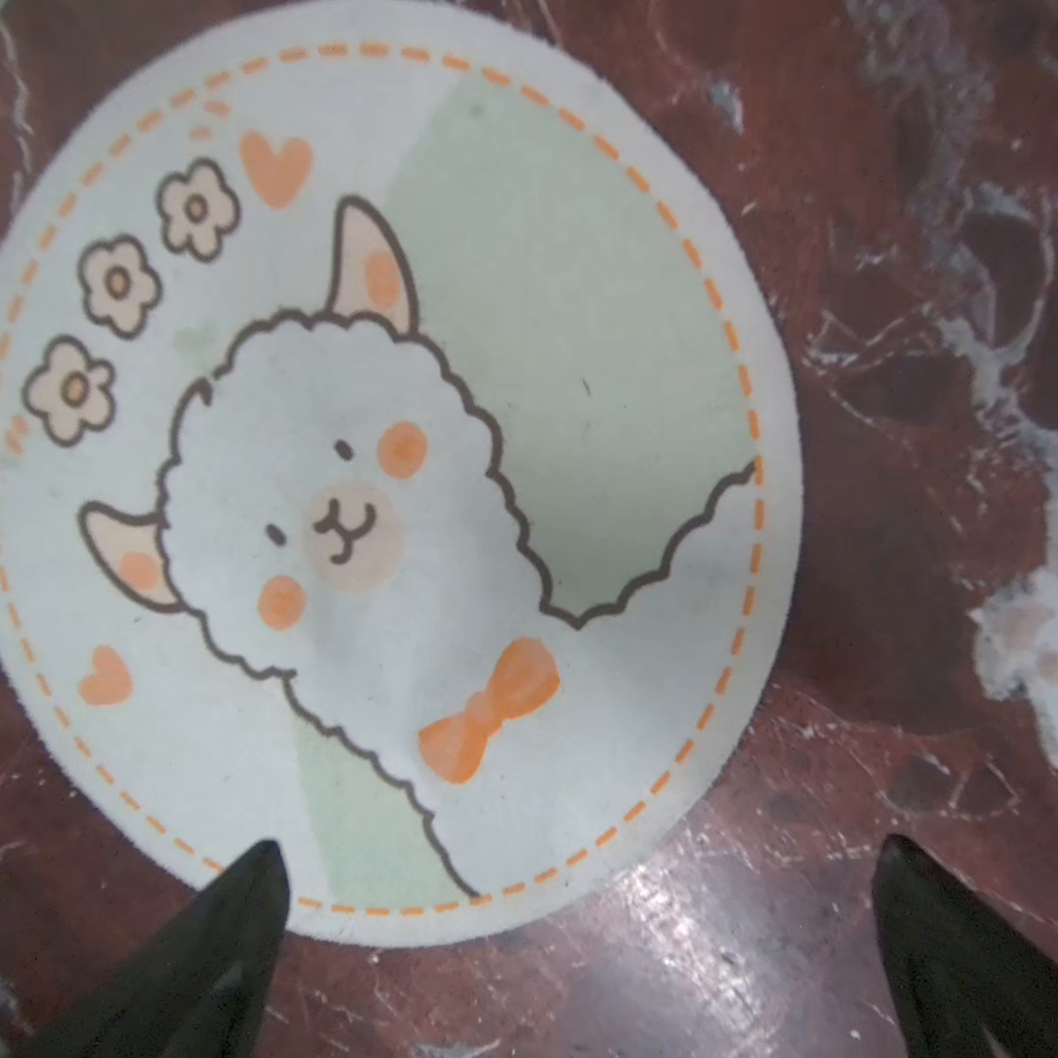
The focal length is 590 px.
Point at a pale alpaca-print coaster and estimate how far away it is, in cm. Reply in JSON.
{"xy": [383, 475], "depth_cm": 12.0}
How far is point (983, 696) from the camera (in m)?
0.115
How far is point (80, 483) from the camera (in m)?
0.127
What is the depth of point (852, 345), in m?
0.110
